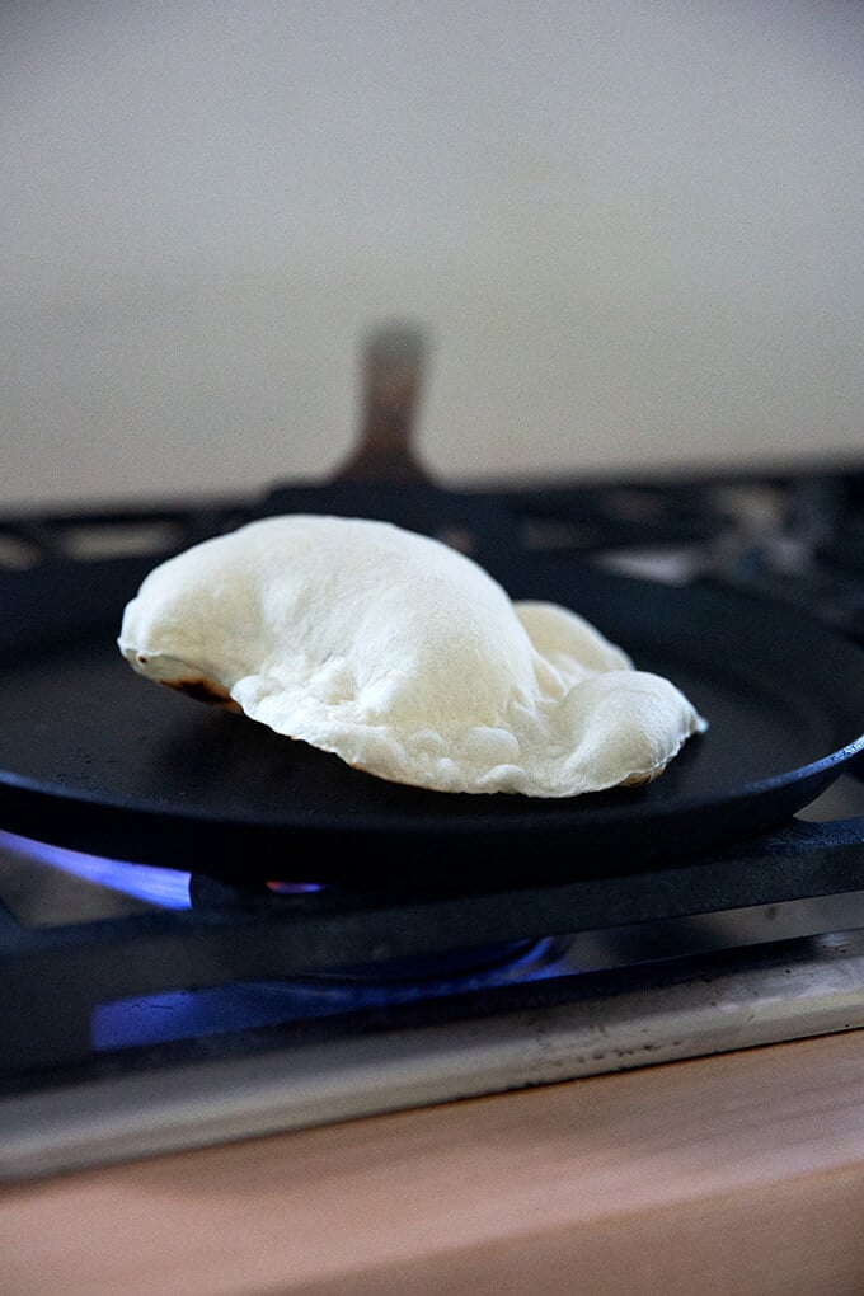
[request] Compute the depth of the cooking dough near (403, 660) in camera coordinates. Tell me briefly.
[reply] Somewhere near 457 mm.
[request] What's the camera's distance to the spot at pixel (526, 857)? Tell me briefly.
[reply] The depth is 404 mm.
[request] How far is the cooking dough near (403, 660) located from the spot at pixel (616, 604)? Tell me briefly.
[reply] I'd say 162 mm.
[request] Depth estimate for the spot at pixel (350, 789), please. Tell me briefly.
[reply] Roughly 448 mm.
